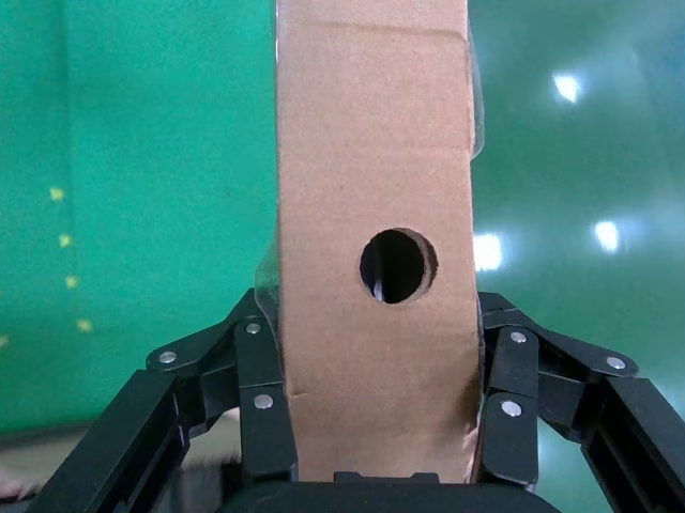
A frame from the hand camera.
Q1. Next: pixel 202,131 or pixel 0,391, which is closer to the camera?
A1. pixel 0,391

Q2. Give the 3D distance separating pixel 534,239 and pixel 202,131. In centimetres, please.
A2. approximately 54.5 cm

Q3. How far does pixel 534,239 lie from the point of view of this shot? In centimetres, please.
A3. approximately 77.6 cm

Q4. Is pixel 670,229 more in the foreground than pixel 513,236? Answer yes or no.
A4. no

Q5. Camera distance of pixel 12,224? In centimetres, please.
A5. approximately 50.9 cm

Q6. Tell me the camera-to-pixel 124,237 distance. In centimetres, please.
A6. approximately 54.6 cm

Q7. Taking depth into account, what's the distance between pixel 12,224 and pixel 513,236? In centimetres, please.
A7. approximately 69.1 cm

